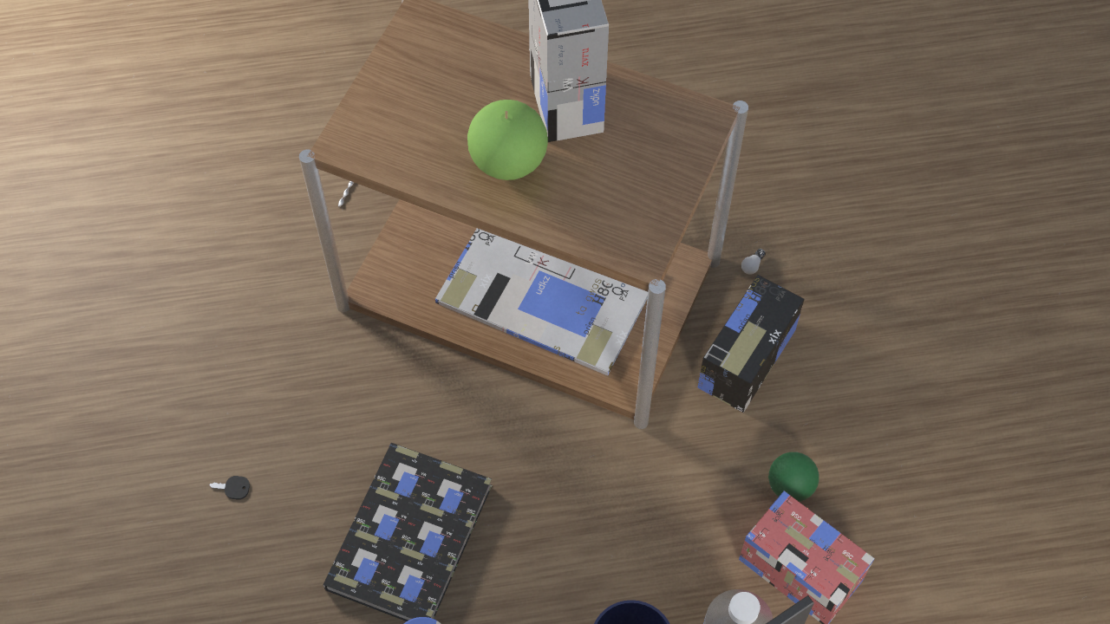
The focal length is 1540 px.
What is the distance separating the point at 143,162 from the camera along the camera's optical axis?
1984 millimetres

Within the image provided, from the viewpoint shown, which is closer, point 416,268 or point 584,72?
point 584,72

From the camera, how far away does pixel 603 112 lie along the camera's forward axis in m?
1.585

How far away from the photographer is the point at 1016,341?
1860 millimetres

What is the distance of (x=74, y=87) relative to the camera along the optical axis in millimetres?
2041

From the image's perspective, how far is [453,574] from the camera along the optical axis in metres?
1.715

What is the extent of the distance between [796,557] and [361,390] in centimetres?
54.6

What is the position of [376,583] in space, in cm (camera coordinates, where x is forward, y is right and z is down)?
(169.0, -19.5, 29.8)

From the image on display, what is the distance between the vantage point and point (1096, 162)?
6.515 ft

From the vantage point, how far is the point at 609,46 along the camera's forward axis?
2076mm

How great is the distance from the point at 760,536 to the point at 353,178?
57.7 centimetres

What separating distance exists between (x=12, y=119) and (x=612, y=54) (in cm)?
79.4

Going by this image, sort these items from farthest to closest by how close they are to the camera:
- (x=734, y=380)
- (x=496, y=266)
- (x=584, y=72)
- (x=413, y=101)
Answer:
(x=496, y=266) > (x=734, y=380) > (x=413, y=101) > (x=584, y=72)

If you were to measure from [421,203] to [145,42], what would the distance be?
2.269ft

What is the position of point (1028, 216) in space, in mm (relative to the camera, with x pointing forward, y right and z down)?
(1946, 598, -121)

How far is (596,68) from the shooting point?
59.74 inches

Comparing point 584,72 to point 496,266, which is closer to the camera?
point 584,72

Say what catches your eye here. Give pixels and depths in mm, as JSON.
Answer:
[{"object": "key", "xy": [234, 487], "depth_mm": 1762}, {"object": "ball", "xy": [793, 476], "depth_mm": 1715}]
